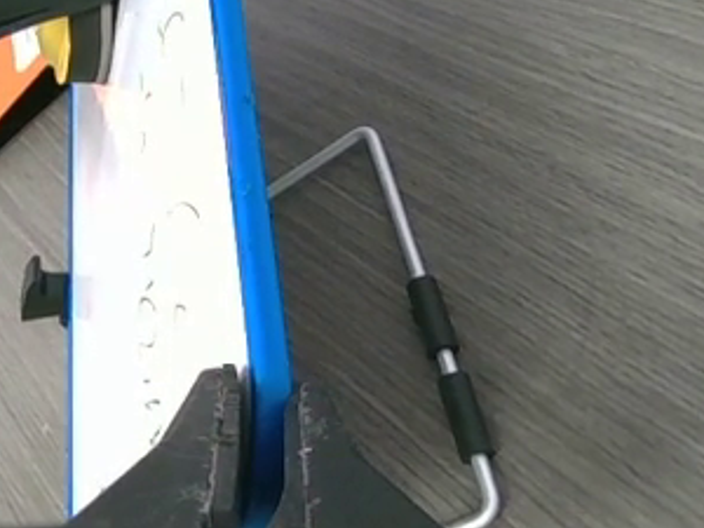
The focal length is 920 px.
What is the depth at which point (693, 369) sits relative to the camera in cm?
24.7

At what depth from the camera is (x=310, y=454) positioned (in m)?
0.10

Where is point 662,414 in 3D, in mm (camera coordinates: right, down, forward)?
(82, 40, 247)

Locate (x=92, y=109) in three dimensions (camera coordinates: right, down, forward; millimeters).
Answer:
(-96, -57, 336)

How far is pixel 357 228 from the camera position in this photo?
0.33 metres

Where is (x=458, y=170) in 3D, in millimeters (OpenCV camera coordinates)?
(35, -31, 313)

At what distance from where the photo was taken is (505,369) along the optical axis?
0.28 m

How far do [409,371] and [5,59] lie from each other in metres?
0.32

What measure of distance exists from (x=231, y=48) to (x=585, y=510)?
156mm

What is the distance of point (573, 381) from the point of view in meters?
0.26

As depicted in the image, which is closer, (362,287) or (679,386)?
(679,386)

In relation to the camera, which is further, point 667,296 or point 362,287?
point 362,287

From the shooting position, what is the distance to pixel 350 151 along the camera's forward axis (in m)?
0.34

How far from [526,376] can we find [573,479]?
33 millimetres

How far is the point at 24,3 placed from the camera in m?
0.29

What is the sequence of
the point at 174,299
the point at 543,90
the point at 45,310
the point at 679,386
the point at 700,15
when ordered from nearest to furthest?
the point at 174,299 < the point at 679,386 < the point at 700,15 < the point at 543,90 < the point at 45,310

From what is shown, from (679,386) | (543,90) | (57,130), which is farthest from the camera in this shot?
(57,130)

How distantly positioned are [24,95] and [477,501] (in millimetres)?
358

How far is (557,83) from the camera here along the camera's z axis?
0.30 metres

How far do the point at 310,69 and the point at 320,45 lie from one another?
10mm

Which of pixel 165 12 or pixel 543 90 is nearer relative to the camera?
pixel 165 12

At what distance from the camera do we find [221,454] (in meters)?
0.11

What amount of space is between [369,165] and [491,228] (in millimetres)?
59
